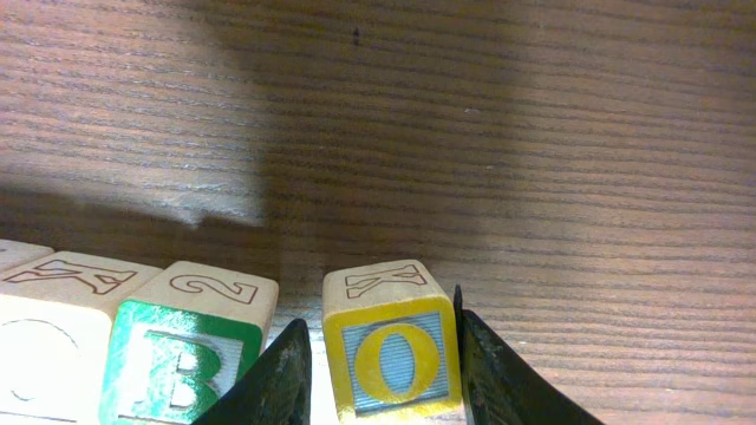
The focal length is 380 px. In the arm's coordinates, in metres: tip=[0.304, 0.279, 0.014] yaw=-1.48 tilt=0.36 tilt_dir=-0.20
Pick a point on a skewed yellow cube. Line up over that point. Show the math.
Skewed yellow cube: at (390, 329)
Where the gripper would land: (373, 351)
Error right in the image ≈ 0.003 m
Error up in the image ≈ 0.010 m
Image right, in the arm's axes = (cos(yaw), sin(yaw)) = (cos(-1.48), sin(-1.48)) = (0.091, -0.996)
Image up, in the arm's axes = (-sin(yaw), cos(yaw)) = (0.996, 0.091)
Move = error right * image right + error up * image up = 0.003 * (0.091, -0.996) + 0.010 * (0.996, 0.091) = (0.010, -0.002) m
Target = tip + move = (0.304, 0.279) + (0.010, -0.002) = (0.314, 0.277) m
Length of the move = sqrt(0.010^2 + (-0.002)^2) = 0.010 m
Lined up before moving (within 0.02 m)? 0.010 < 0.02, so yes
